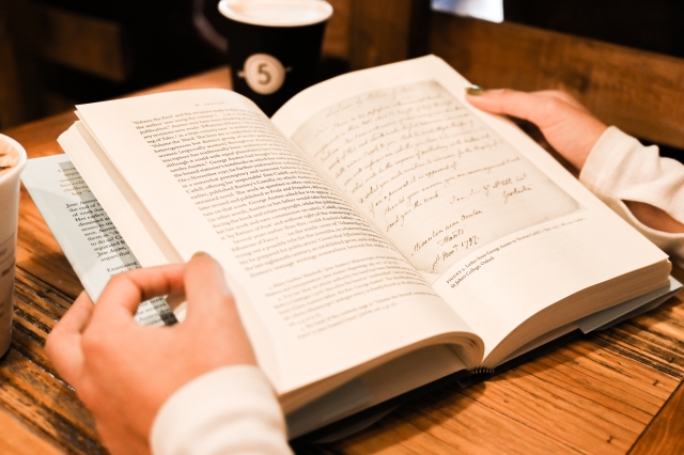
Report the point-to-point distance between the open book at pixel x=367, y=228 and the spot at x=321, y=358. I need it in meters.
Looks like 0.093m.
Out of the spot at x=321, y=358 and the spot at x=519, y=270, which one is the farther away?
The spot at x=519, y=270, I'd say.
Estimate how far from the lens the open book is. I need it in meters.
Somewhere near 0.436m.
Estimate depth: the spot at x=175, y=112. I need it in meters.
I'd estimate 0.461m.
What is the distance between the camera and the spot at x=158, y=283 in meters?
Roughly 0.375m.
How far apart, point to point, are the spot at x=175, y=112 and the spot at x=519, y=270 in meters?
About 0.191m.
